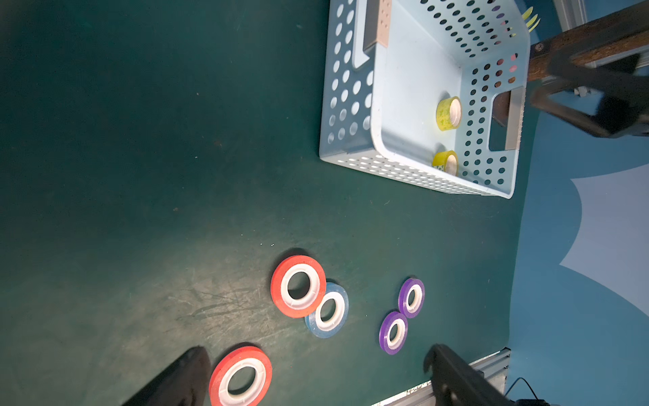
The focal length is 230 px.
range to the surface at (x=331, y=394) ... 26 cm
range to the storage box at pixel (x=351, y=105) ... 18 cm
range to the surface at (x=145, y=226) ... 15 cm
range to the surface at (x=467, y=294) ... 45 cm
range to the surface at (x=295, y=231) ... 22 cm
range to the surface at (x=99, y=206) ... 14 cm
